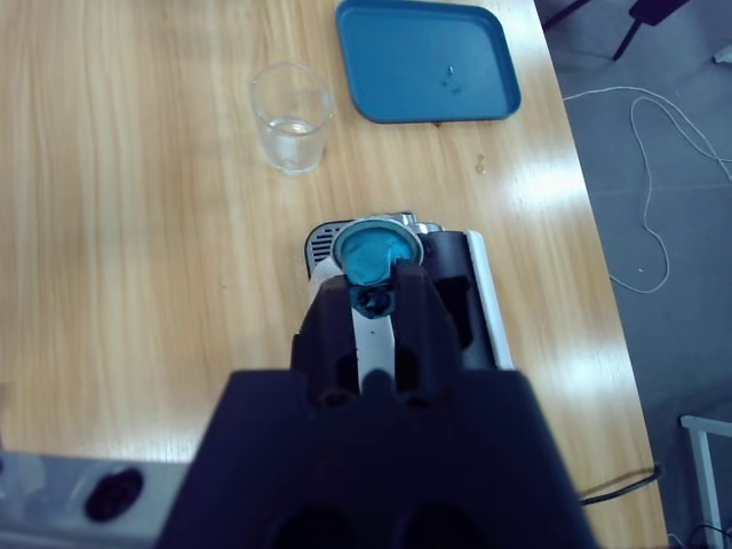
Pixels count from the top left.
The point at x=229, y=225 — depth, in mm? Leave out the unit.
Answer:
353
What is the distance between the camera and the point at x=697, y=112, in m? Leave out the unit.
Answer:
1.752
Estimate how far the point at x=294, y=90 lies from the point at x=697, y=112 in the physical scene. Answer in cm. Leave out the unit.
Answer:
239.1
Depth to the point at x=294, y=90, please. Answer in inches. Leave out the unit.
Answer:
14.7
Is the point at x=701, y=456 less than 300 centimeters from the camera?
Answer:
Yes
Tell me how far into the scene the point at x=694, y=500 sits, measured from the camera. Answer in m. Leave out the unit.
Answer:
1.376
